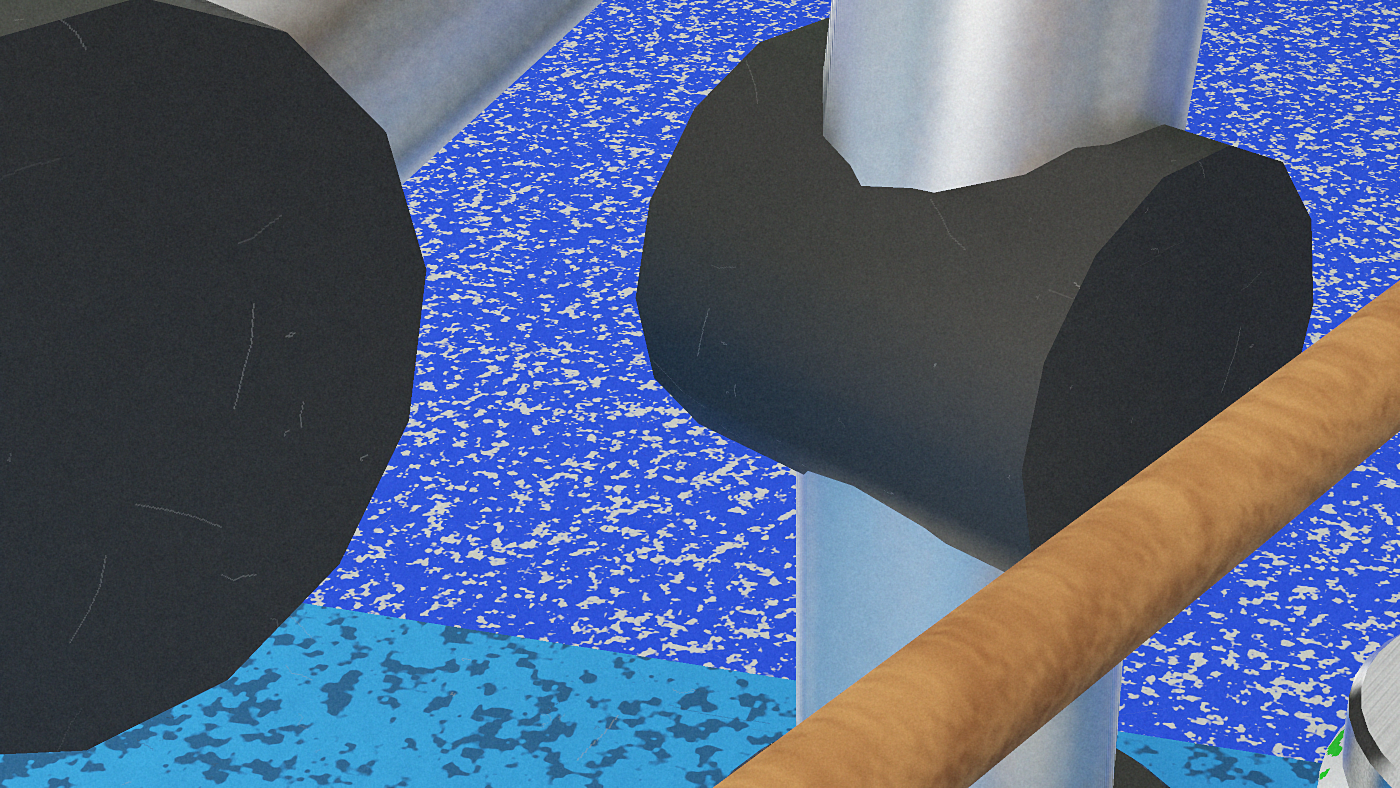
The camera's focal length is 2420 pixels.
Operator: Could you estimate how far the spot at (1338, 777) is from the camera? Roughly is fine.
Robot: 445 millimeters
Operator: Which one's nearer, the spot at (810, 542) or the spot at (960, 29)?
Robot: the spot at (960, 29)
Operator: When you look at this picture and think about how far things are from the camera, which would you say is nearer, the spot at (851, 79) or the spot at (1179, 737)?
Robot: the spot at (851, 79)
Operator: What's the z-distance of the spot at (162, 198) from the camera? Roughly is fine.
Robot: 280 millimeters
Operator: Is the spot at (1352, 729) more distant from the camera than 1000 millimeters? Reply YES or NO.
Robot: NO
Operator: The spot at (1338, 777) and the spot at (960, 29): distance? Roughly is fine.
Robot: 154 millimeters
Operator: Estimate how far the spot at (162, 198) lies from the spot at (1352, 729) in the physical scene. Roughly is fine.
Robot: 250 millimeters
